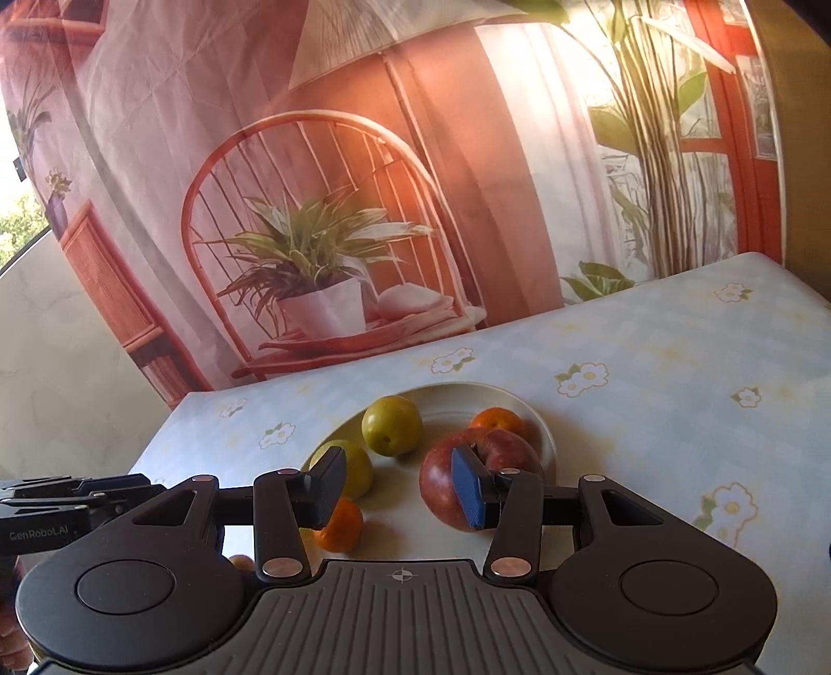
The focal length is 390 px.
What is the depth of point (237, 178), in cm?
44.7
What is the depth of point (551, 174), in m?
0.39
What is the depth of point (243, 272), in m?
0.54
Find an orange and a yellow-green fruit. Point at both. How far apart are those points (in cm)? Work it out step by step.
Orange: at (338, 537), depth ~ 22.2 cm
Yellow-green fruit: at (390, 425), depth ~ 28.2 cm
Gap across the image ~ 6.9 cm
Depth gap = 28.2 - 22.2 = 6.0 cm
Straight-line distance = sqrt(gap across the image**2 + depth gap**2) = sqrt(6.9**2 + 6.0**2) = 9.1 cm
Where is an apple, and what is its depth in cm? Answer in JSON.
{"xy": [503, 450], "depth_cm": 19.3}
